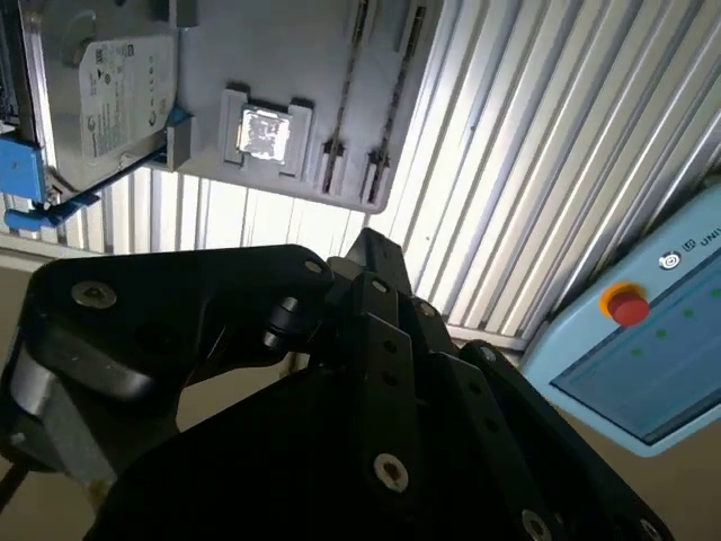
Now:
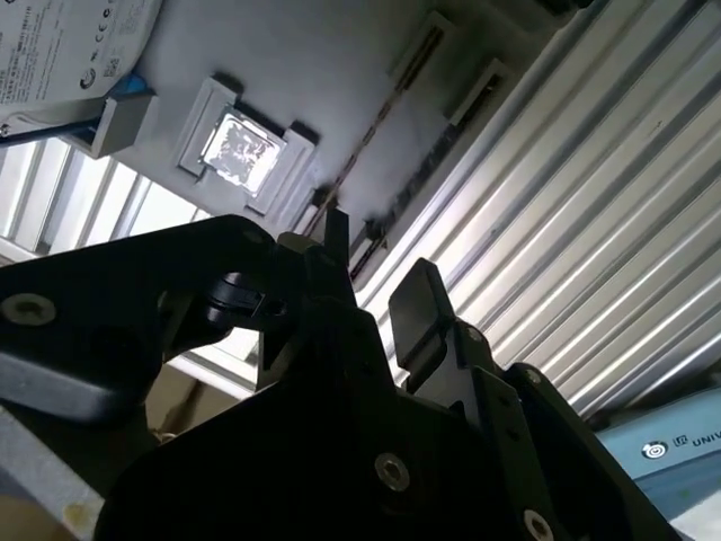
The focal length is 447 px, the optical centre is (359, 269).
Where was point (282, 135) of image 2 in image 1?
[287, 111]
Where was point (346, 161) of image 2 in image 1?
[338, 113]
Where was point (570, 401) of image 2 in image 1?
[591, 246]
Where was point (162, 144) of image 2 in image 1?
[209, 150]
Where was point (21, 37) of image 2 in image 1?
[117, 102]
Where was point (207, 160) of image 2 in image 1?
[242, 148]
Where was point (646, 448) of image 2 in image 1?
[663, 260]
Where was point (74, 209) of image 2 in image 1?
[166, 220]
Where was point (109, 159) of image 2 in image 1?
[177, 173]
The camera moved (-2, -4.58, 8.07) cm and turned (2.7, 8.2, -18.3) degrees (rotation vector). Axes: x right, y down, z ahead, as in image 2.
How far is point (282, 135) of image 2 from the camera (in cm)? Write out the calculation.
Match in image 1: (287, 111)
Lens distortion: small
Corrected for the turn = (287, 111) rotated by (-2.7, -8.2, 18.3) degrees = (274, 106)
Shift in y = 106 - 135 = -29 px
Pixels from centre = 106 - 269 = -163 px
Depth = (focal length × move down - pixels from centre × move ahead) / shift = (447 × (-4.58) - (-163) × 8.07) / (-29) = (-2047.26 - (-1315.41)) / (-29) = -731.85 / (-29) = 25.2 cm
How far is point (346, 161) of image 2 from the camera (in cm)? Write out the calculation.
Match in image 1: (338, 113)
Lens distortion: small
Corrected for the turn = (338, 113) rotated by (-2.7, -8.2, 18.3) degrees = (322, 126)
Shift in y = 126 - 161 = -35 px
Pixels from centre = 126 - 269 = -143 px
Depth = (focal length × move down - pixels from centre × move ahead) / shift = (447 × (-4.58) - (-143) × 8.07) / (-35) = (-2047.26 - (-1154.01)) / (-35) = -893.25 / (-35) = 25.5 cm
